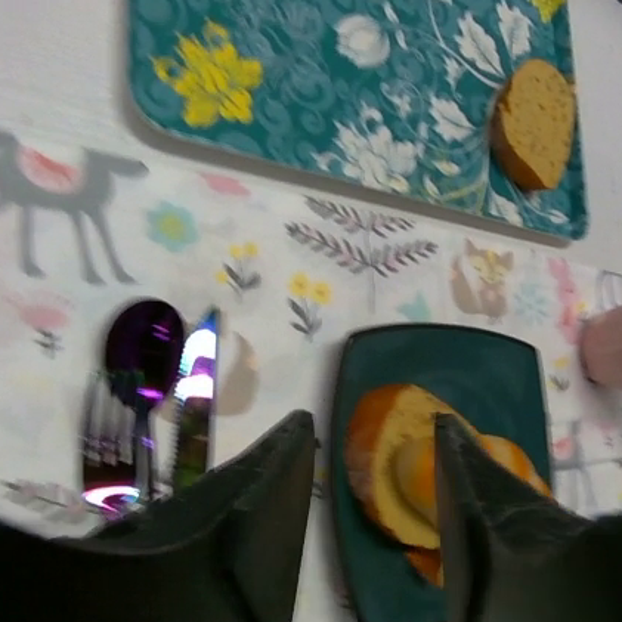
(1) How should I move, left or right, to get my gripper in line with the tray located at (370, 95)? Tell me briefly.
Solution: The tray located at (370, 95)? left.
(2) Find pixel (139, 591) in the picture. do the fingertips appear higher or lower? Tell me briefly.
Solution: The fingertips are higher in the picture.
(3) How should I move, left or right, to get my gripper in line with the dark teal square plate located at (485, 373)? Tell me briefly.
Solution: The dark teal square plate located at (485, 373)? right.
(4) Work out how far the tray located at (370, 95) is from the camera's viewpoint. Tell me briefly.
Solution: The camera is 39.3 cm from the tray located at (370, 95).
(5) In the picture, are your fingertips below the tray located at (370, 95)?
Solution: Yes.
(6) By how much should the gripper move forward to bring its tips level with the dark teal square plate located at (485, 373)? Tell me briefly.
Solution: I'd say 16.2 cm.
